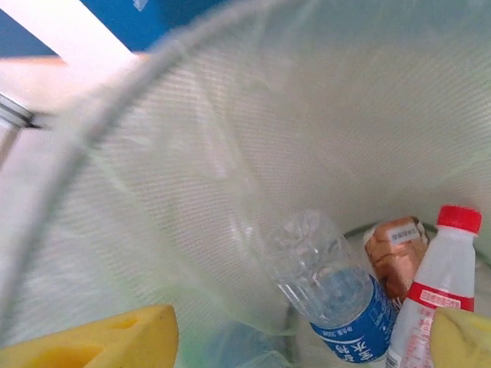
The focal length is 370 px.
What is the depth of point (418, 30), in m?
0.155
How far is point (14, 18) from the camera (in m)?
0.418
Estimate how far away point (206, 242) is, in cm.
22.2
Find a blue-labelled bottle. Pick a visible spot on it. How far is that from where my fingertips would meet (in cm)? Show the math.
Where the fingertips would meet: at (304, 324), depth ≈ 9.4 cm
Blue-labelled bottle: at (316, 269), depth ≈ 28.1 cm
Ahead = object depth - fingertip depth = 28.1 - 9.4 = 18.7 cm
Right of the fingertips ≈ 1.2 cm
Down from the fingertips ≈ 2.5 cm
Total distance = sqrt(ahead^2 + right^2 + down^2) = sqrt(18.7^2 + 1.2^2 + 2.5^2) = 18.9 cm
